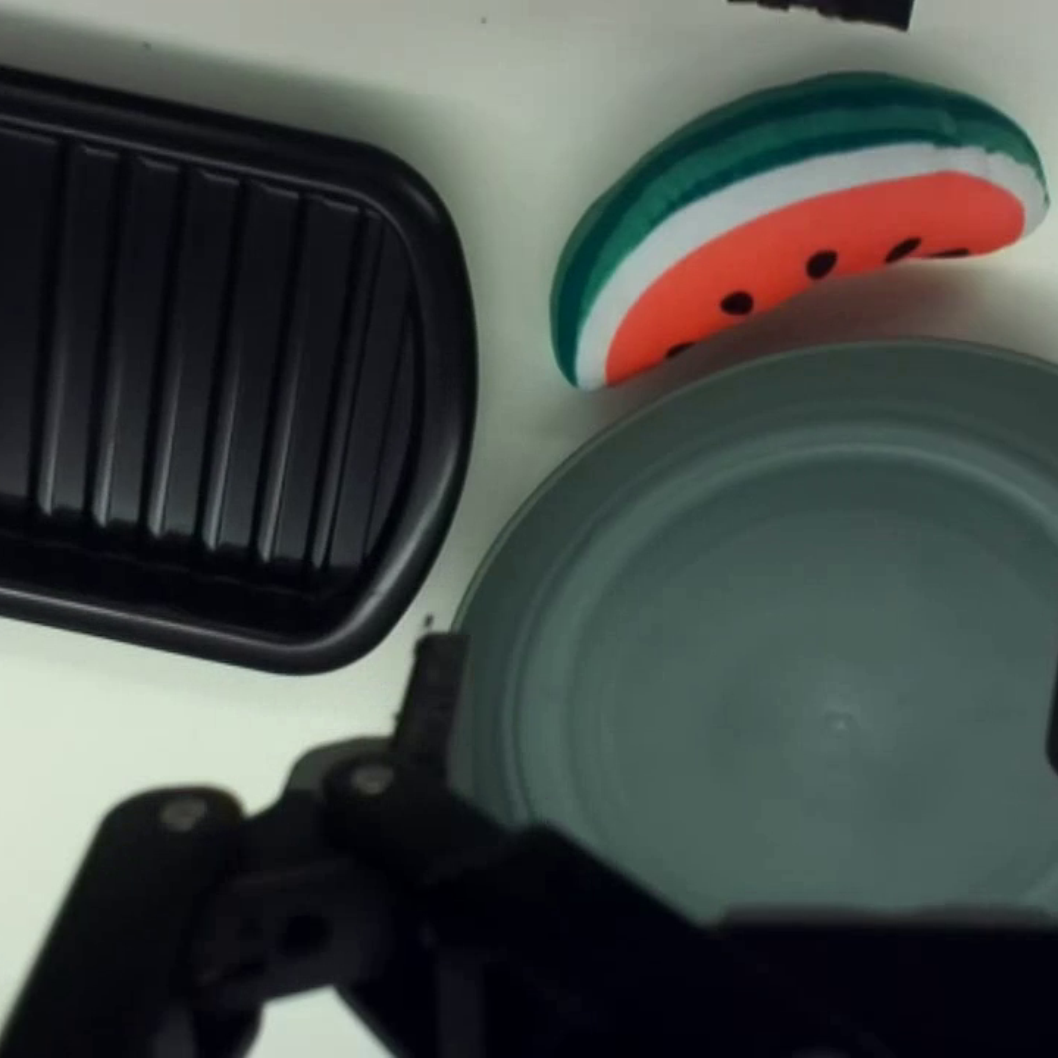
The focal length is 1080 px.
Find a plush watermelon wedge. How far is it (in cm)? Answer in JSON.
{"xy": [848, 174], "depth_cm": 25.5}
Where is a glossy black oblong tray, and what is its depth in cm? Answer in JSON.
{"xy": [38, 365], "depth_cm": 32.4}
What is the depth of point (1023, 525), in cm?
31.7
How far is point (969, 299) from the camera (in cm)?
31.0
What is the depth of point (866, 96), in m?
0.26
